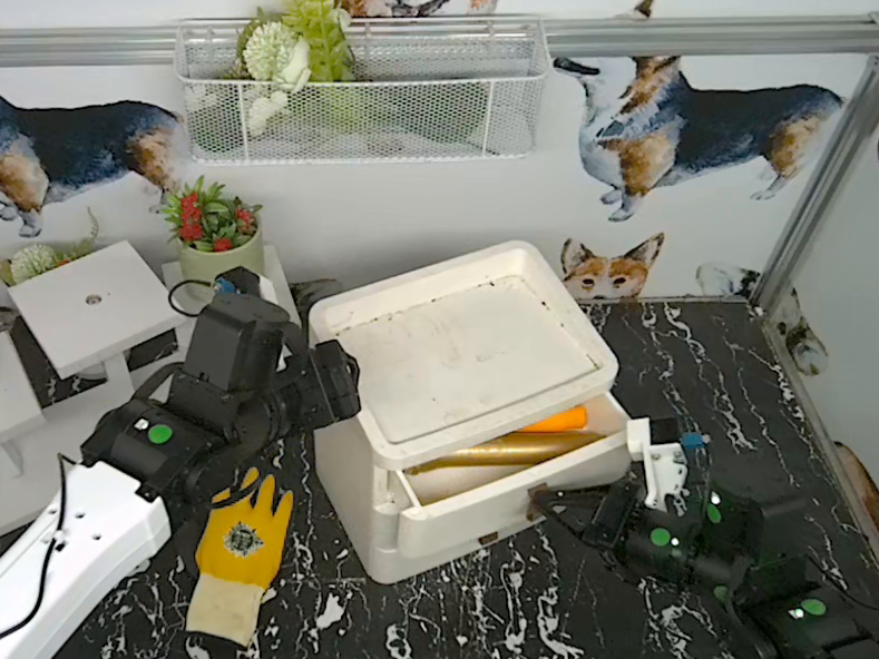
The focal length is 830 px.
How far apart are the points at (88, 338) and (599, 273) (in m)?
0.751
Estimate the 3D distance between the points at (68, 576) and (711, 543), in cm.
48.2
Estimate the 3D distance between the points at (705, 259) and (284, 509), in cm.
73.8
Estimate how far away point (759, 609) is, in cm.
60.6
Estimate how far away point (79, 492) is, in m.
0.506
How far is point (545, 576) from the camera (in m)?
0.967
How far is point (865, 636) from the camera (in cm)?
57.2
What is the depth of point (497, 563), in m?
0.978
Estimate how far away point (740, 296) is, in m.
1.288
